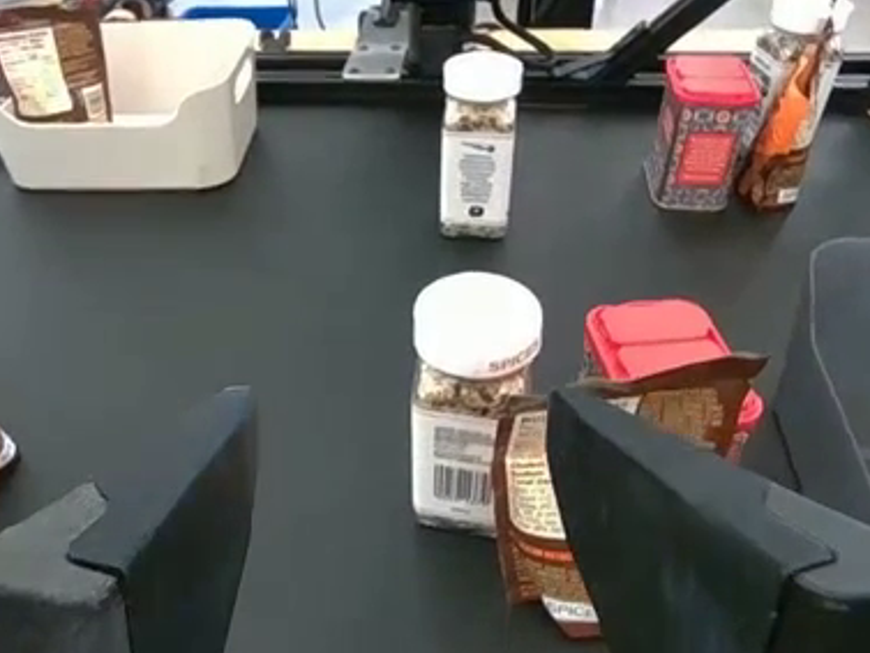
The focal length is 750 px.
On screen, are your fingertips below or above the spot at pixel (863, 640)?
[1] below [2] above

[2]

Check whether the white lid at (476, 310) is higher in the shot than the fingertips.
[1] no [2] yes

[2]

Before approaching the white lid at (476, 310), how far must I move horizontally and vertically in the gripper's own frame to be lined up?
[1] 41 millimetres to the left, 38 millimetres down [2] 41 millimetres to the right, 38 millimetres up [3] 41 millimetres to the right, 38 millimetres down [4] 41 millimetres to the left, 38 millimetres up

[3]

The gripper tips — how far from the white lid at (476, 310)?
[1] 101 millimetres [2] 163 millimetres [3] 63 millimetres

[2]

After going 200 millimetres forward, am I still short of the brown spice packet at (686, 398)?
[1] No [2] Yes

[1]

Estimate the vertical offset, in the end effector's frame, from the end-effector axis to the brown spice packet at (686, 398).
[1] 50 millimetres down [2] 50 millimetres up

[1]

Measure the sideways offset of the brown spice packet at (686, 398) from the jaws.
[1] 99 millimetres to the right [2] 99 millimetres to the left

[1]

